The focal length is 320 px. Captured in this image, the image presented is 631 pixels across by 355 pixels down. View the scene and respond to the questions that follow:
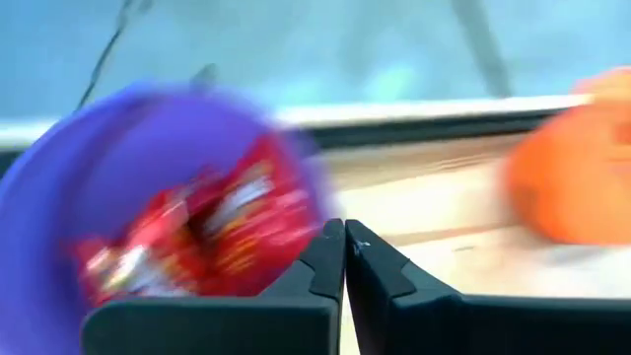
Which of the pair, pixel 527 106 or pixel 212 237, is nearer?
pixel 212 237

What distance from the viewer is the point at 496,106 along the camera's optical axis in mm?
325

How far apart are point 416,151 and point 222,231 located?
0.21 meters

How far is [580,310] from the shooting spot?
3.5 centimetres

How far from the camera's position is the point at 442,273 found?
0.902 feet

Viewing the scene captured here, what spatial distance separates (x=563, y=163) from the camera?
10.44 inches

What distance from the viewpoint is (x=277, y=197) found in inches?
5.95

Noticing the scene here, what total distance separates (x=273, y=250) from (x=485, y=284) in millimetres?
224

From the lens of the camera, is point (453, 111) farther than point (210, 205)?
Yes

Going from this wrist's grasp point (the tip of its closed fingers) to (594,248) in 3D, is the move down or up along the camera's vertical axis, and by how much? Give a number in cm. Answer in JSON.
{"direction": "down", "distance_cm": 4.9}

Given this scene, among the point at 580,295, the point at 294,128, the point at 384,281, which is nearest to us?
the point at 384,281

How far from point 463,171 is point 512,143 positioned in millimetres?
70

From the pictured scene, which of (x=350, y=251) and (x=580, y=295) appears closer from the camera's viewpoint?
(x=350, y=251)

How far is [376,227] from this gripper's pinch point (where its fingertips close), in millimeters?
172

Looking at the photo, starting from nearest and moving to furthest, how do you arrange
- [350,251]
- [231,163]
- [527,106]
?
[350,251] < [231,163] < [527,106]

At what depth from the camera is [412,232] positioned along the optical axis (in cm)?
28.0

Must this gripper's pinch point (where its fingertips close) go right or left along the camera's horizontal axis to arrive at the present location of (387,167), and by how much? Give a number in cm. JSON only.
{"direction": "right", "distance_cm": 5.4}

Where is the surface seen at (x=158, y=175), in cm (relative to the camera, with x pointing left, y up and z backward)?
(8.5, 0.3, -16.9)

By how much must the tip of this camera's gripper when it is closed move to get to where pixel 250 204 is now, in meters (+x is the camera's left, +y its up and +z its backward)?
(0.042, 0.007, -0.044)

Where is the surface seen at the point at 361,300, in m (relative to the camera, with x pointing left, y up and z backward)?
(-0.011, -0.030, -0.081)

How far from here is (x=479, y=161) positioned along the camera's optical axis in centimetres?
31.5

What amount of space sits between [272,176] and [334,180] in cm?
12.8

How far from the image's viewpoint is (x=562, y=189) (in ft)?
0.87

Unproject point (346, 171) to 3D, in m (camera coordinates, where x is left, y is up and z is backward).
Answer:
(-0.026, 0.008, -0.284)

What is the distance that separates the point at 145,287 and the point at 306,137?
177mm

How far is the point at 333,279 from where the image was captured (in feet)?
0.21

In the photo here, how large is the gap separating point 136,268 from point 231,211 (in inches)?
1.84
